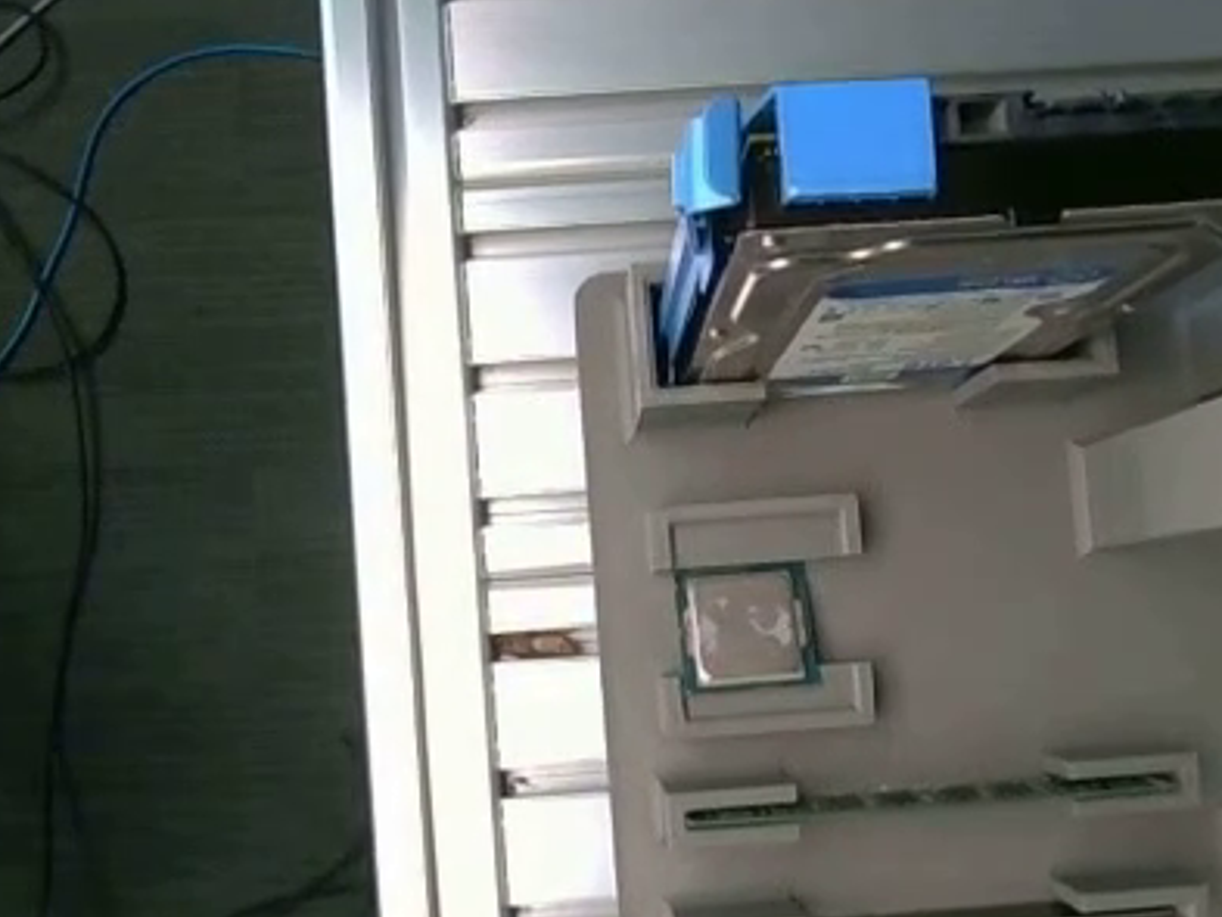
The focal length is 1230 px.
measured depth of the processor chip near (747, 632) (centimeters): 34.5
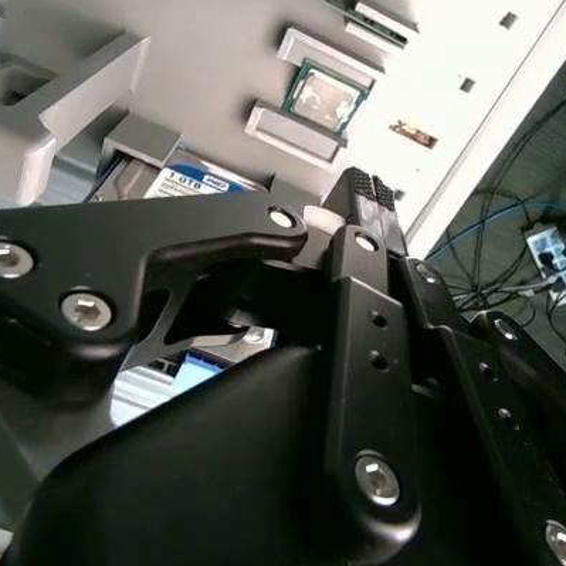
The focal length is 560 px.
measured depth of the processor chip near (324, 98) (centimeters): 31.1
